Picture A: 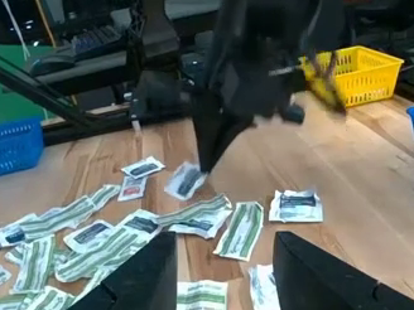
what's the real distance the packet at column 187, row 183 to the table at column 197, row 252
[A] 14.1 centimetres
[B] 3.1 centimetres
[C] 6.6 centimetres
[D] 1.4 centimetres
[A]
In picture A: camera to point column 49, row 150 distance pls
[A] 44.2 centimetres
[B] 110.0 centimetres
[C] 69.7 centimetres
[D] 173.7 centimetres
[C]
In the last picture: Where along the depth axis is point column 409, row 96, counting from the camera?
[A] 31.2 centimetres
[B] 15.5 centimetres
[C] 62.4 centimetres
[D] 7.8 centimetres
[C]
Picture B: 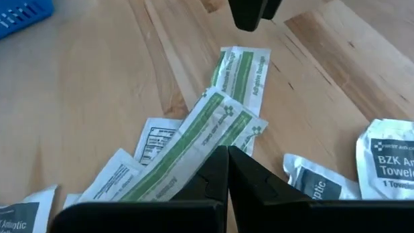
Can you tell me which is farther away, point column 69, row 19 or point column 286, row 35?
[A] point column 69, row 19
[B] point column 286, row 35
[A]
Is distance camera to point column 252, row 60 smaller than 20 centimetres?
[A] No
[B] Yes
[B]
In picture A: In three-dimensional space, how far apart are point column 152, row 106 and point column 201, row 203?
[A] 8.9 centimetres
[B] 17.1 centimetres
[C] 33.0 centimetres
[C]
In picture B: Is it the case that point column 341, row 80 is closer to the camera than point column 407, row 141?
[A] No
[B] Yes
[A]
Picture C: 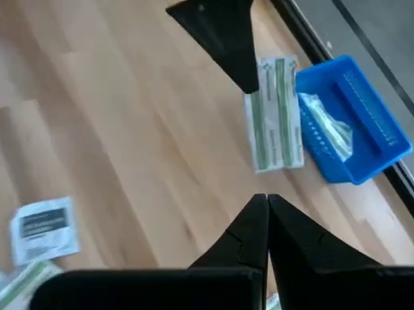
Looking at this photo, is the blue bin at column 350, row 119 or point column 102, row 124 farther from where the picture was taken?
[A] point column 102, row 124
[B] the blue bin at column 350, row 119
[B]
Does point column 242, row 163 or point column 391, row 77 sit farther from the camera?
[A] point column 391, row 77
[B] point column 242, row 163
[A]
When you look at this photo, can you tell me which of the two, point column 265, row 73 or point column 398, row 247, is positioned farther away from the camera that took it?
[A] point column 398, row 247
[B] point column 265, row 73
[A]
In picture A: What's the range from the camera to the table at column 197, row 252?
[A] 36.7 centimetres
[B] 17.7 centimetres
[A]
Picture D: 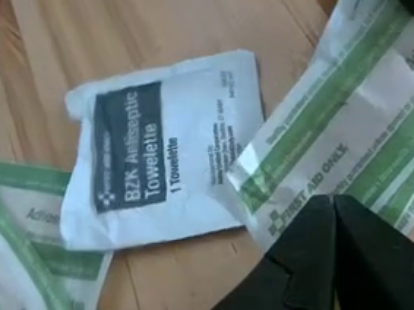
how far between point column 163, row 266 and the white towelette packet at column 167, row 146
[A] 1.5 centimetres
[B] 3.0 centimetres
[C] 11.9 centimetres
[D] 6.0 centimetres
[B]
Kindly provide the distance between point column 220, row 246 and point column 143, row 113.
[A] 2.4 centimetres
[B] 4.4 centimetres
[B]
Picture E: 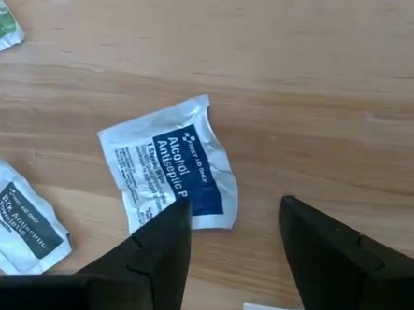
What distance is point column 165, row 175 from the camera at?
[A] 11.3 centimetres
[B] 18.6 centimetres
[A]
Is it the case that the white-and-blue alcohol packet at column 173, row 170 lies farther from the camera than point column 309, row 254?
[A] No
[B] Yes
[B]
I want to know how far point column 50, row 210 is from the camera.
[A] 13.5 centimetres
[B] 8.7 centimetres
[A]
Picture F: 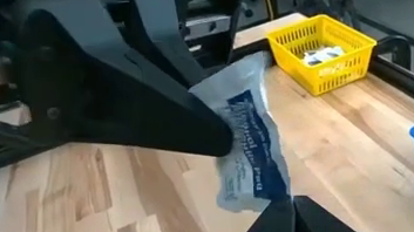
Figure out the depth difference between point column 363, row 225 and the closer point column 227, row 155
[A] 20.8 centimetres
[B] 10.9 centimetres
[A]
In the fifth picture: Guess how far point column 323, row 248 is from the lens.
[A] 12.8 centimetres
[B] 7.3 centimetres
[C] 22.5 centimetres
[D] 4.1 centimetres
[B]
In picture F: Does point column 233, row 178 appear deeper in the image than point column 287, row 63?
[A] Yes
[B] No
[B]
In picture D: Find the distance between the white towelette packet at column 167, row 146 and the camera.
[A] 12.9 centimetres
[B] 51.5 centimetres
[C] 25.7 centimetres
[A]
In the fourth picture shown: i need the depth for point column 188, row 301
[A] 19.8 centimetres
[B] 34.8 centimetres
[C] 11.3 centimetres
[C]
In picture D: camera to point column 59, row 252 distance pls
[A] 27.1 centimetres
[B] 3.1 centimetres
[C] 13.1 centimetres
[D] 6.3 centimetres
[C]
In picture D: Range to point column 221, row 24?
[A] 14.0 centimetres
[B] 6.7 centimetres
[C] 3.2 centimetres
[A]
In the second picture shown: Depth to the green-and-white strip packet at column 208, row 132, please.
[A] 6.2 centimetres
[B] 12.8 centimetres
[B]
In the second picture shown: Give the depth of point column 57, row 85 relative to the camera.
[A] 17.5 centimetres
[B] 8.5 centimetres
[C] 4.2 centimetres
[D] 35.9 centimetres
[A]
